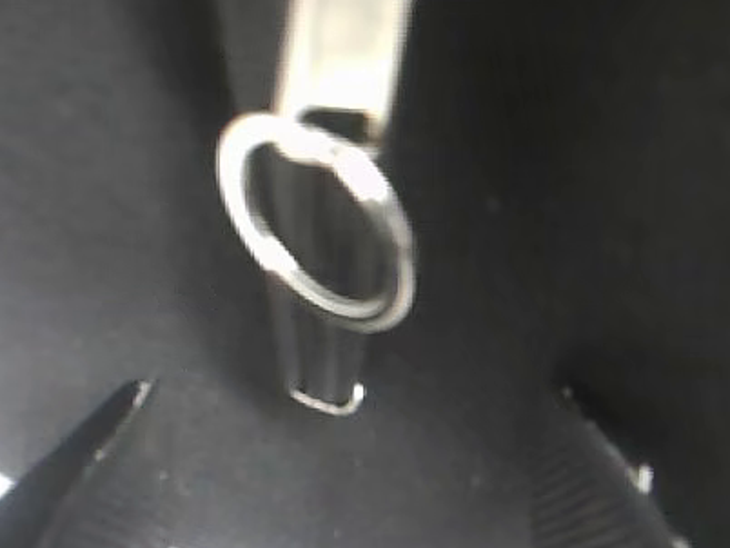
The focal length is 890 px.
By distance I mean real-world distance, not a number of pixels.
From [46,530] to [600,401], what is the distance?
2.66 inches

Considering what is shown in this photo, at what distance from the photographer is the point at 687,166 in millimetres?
92

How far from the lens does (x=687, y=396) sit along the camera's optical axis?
0.362 feet

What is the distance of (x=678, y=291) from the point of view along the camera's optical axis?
0.10 m

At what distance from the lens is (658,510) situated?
8.8 centimetres

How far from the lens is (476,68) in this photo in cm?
9.3

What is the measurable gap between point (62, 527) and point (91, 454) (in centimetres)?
1.3

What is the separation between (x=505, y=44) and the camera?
90 mm

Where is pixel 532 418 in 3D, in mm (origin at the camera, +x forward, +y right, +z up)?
(125, 23, -20)

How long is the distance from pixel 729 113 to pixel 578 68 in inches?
0.59

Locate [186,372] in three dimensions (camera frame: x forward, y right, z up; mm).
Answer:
(157, -31, -17)

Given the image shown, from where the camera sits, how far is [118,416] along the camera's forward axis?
10.4cm

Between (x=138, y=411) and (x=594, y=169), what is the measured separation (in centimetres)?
5.9

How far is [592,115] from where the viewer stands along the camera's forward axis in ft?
0.30

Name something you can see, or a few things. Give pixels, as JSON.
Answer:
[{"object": "zipper", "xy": [333, 106]}]
